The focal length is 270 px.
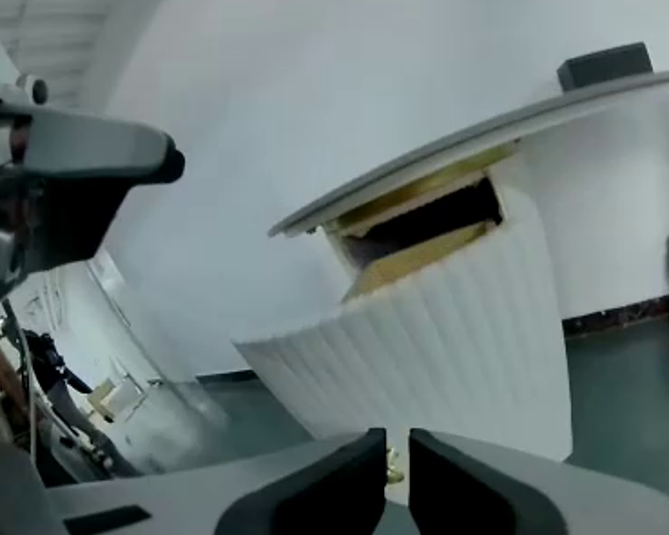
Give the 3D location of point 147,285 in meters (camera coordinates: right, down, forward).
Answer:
(-1.531, 0.119, 2.116)

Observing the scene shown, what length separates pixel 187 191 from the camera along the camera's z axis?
1368mm

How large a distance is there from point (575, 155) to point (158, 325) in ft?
9.932

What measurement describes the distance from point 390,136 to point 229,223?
0.860 metres

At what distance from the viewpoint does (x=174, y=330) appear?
2.223 meters

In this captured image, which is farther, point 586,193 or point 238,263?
point 238,263

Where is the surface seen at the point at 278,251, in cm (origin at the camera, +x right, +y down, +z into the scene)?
(-24.7, -7.2, 122.3)

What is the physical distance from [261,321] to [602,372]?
1.543 m

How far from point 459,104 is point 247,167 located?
83.0 centimetres

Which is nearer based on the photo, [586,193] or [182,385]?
[586,193]

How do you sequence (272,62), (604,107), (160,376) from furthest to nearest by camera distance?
(160,376)
(272,62)
(604,107)

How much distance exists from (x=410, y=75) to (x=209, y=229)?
1154 mm

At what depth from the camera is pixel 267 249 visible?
125.1 cm

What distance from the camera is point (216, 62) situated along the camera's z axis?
0.984 m

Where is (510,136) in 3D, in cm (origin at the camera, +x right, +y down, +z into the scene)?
(17.1, -13.8, 22.9)

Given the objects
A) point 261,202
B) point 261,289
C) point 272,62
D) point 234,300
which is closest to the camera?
point 272,62

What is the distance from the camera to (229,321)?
1690mm

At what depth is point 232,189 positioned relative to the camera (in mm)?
1207

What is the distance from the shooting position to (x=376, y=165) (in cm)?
85.7

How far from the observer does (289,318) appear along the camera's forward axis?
1385mm

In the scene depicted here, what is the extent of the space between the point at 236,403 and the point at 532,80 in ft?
7.223

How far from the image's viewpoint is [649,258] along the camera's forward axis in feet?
1.659
